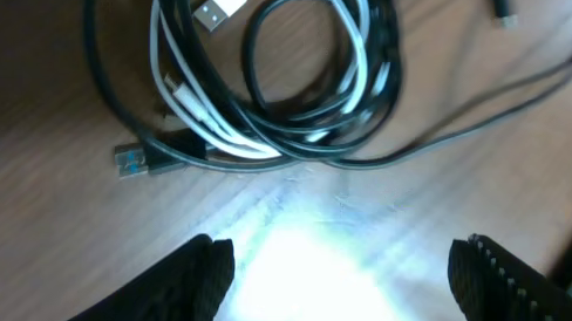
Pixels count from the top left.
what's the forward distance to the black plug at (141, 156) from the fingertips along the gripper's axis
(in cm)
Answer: 9.1 centimetres
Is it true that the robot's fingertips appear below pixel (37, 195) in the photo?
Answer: Yes
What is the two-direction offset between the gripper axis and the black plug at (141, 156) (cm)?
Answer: Left 9.9 centimetres, down 2.5 centimetres
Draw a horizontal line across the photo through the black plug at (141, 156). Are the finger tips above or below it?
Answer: Below
